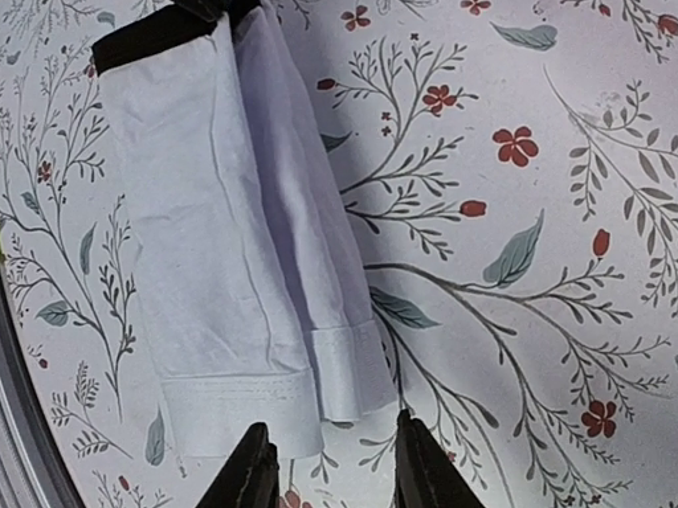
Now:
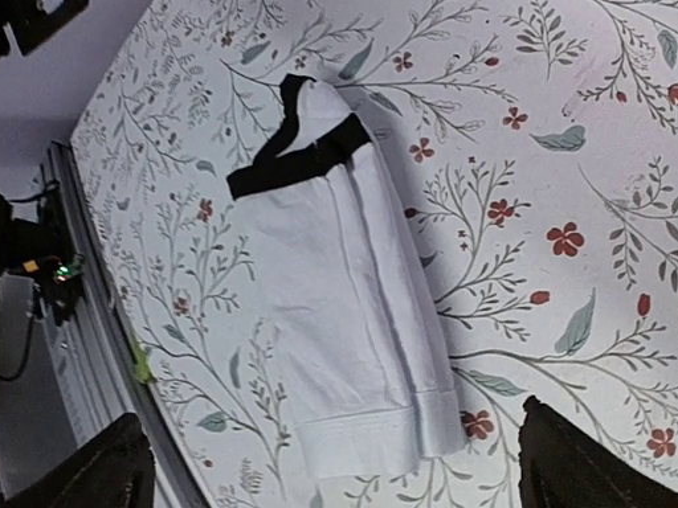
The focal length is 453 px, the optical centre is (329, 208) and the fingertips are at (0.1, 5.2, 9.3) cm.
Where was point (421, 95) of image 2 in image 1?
out of view
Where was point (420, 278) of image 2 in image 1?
[322, 168]
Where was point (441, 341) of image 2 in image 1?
[354, 249]
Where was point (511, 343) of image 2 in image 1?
[427, 260]
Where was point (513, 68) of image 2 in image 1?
out of view
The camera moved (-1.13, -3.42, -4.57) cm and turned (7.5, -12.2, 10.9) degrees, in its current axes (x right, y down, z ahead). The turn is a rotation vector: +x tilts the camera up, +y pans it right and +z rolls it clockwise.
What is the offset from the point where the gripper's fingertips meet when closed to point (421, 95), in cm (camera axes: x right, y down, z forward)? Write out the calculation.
Match in image 1: out of view, so can't triangulate
Depth by eye ≈ 25.3 cm
Right of the camera ≈ 5.4 cm
Down from the camera ≈ -6.5 cm
From the fingertips = (right, down, depth) − fingertips = (5.4, -6.5, 25.3) − (0.1, 5.2, 9.3) = (5.3, -11.7, 16.0) cm
Between the fingers? no
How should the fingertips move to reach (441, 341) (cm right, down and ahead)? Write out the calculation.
Match in image 1: (354, 249)
Lens distortion: too large to triangulate
Depth by eye ≈ 20.4 cm
Right of the camera ≈ 5.3 cm
Down from the camera ≈ 6.3 cm
From the fingertips = (right, down, depth) − fingertips = (5.3, 6.3, 20.4) − (0.1, 5.2, 9.3) = (5.2, 1.1, 11.1) cm
Between the fingers? no
